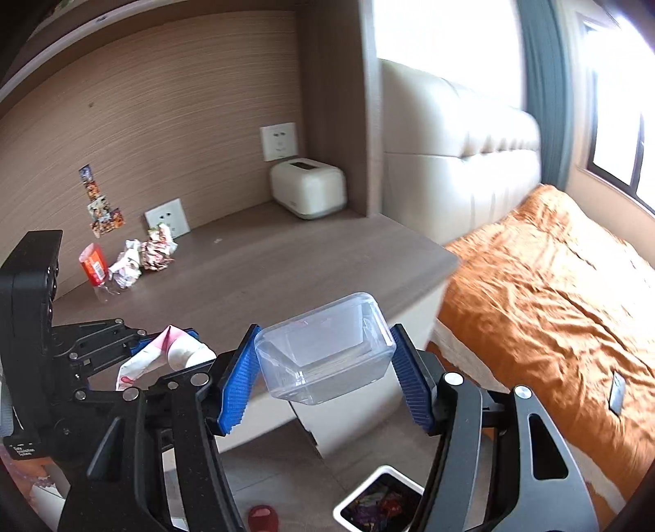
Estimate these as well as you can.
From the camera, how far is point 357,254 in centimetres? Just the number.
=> 39.4
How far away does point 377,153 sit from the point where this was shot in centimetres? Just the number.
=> 42.0
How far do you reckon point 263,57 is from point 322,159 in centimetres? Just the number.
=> 28.8
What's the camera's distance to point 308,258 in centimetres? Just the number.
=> 39.3
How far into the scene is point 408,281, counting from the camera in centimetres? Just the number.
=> 33.6
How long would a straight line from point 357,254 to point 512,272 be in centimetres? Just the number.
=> 66.8
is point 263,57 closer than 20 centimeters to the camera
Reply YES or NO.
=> NO.
